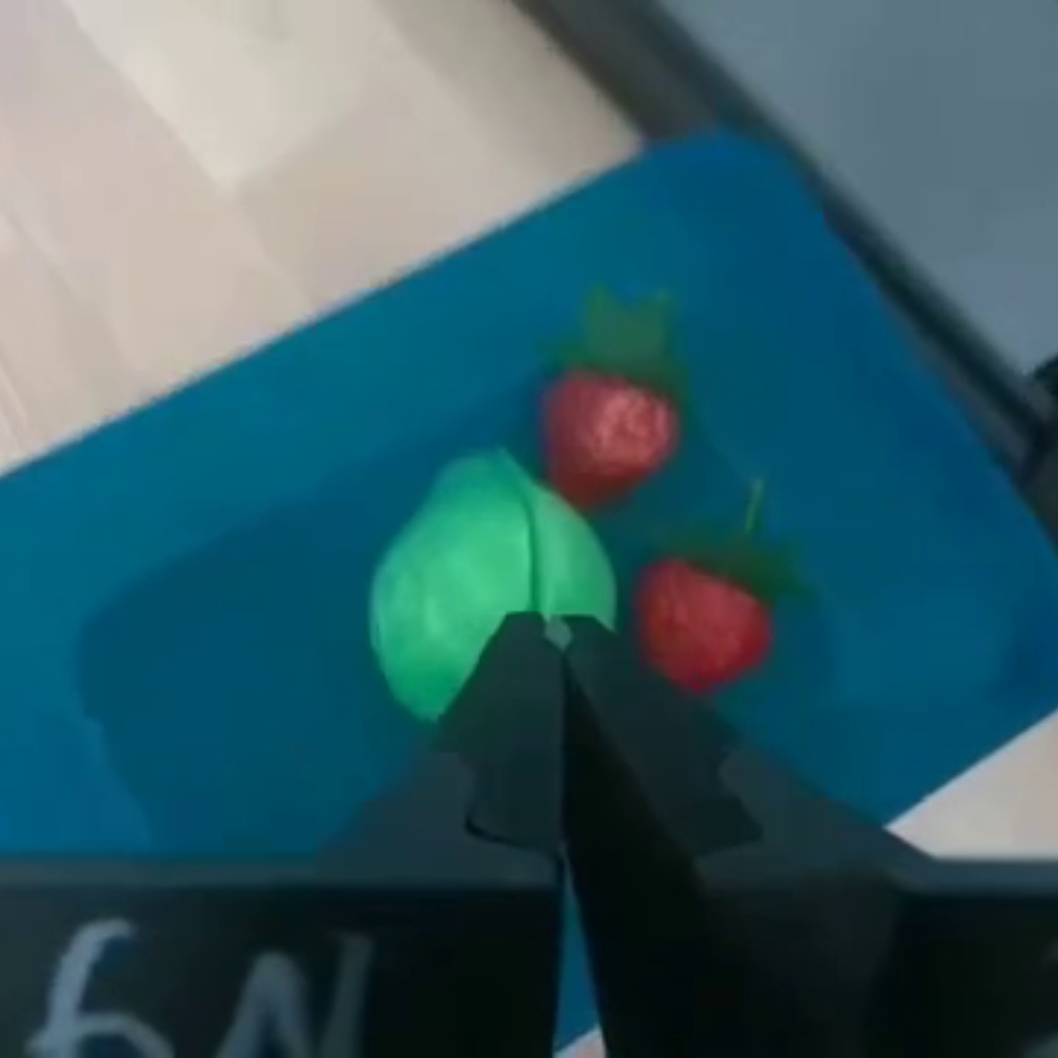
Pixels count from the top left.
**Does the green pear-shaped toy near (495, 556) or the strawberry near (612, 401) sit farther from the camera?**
The strawberry.

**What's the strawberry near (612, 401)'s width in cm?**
Around 3.0 cm.

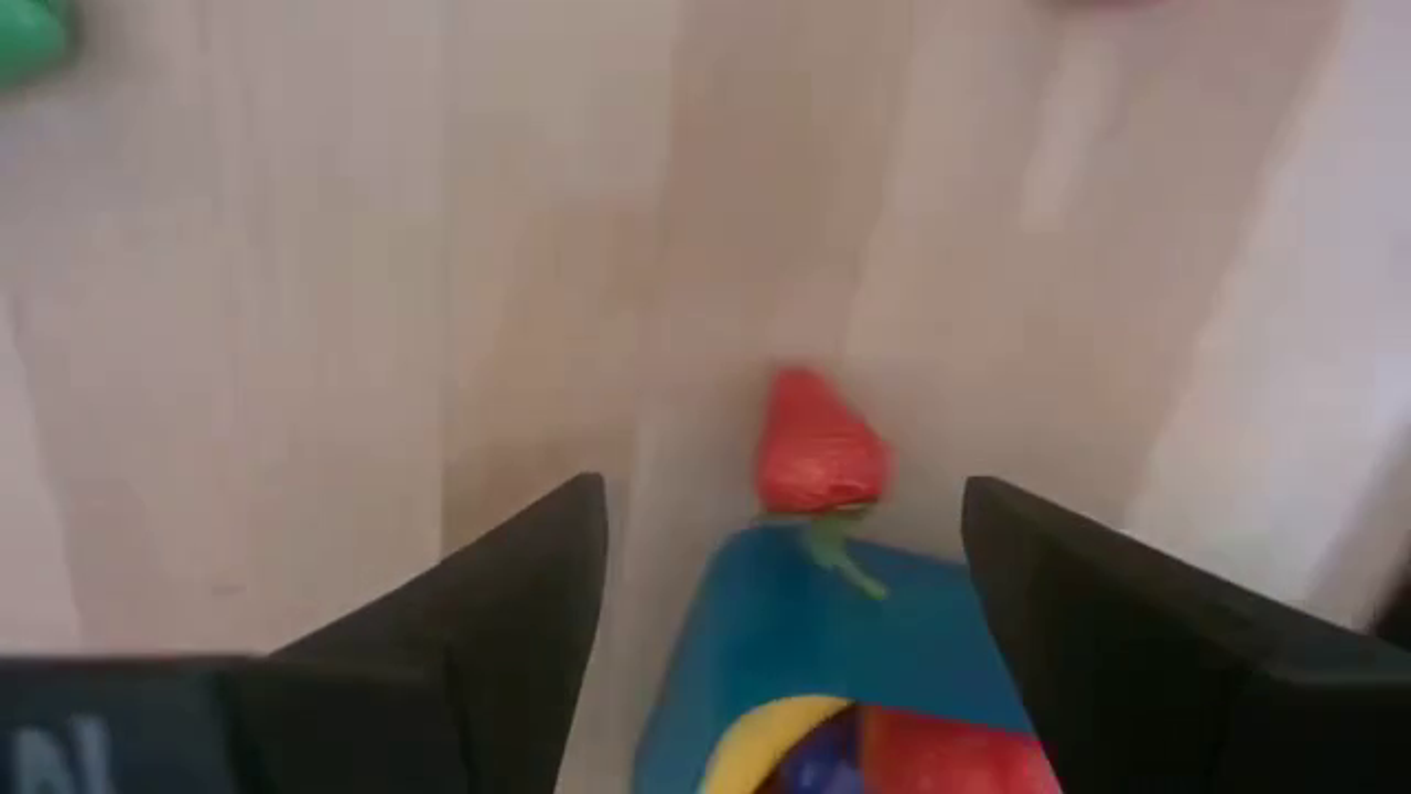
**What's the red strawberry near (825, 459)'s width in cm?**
Around 2.8 cm.

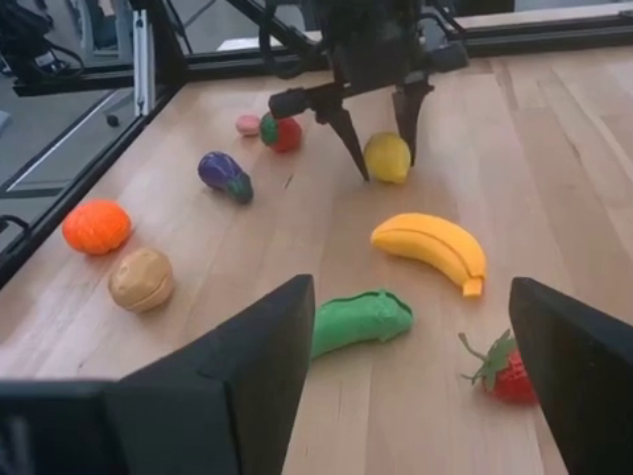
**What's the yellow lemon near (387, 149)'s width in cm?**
Around 4.3 cm.

